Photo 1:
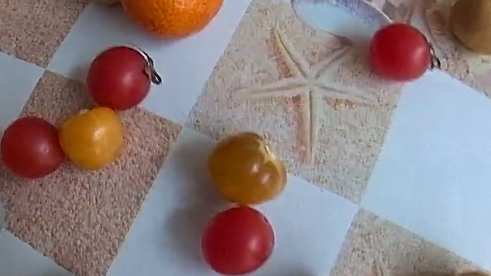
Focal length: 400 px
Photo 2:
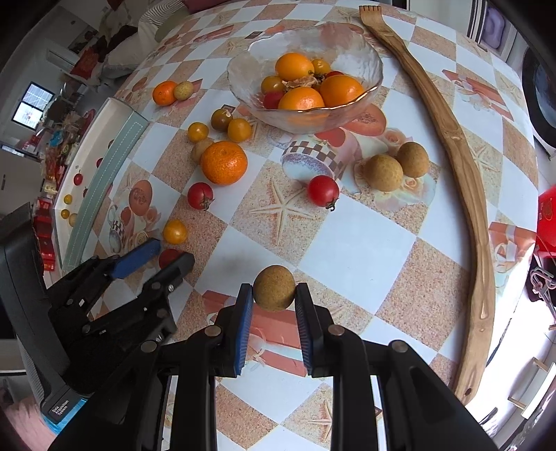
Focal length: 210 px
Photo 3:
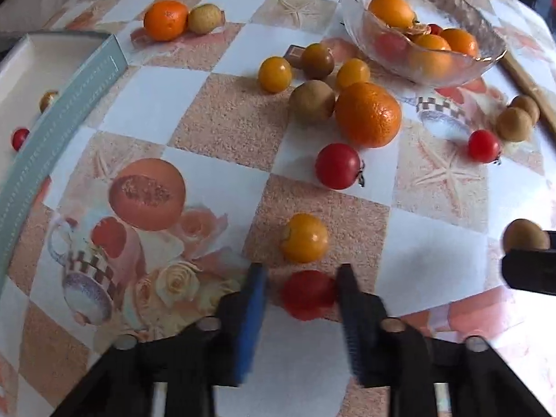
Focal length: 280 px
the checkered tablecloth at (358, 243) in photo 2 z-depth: 13.9 centimetres
